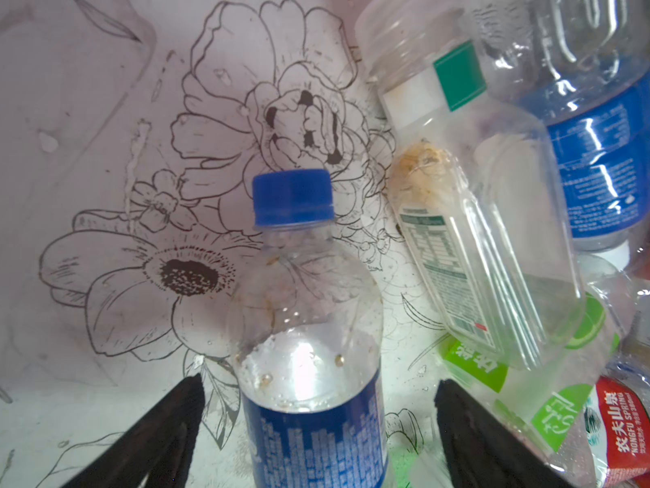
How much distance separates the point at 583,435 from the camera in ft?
0.712

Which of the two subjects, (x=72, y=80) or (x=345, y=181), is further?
(x=345, y=181)

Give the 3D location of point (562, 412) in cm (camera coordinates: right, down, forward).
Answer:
(12.4, 8.2, 14.7)

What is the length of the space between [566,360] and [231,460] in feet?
0.589

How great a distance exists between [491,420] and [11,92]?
17.7 cm

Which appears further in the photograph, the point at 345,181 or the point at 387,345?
the point at 387,345

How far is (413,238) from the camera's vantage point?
0.139 meters

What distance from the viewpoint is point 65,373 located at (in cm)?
10.6

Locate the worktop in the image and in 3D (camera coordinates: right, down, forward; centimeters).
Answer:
[49, 211], at (-10.0, -1.1, 9.7)

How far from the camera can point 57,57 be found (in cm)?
9.2

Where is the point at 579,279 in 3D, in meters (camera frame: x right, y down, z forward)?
(0.122, 0.016, 0.134)

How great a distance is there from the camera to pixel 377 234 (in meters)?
0.154

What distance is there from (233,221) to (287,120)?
50mm

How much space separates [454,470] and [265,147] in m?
0.133

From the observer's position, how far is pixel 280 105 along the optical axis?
0.407 ft

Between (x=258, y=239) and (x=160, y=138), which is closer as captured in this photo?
(x=160, y=138)

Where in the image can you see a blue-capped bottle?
(307, 313)

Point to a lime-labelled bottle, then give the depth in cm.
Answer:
[535, 392], 14.2 cm

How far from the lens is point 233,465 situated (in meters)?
0.140

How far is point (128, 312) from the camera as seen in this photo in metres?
0.112
